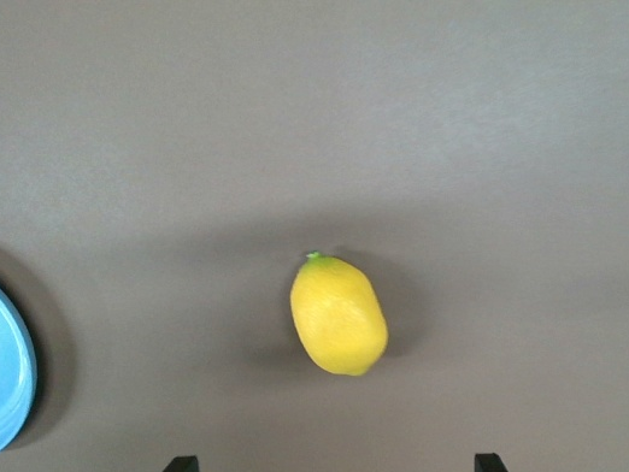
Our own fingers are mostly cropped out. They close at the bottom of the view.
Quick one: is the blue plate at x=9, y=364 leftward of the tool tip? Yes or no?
Yes

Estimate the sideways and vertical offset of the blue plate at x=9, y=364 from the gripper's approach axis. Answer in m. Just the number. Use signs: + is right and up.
(-0.278, -0.024)

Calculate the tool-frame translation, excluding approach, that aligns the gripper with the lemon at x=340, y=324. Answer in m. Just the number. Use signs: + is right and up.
(-0.007, 0.021)

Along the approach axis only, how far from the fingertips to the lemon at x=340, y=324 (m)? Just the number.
0.147

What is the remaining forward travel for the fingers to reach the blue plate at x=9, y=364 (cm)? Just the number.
21.0

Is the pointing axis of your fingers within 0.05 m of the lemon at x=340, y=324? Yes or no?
Yes

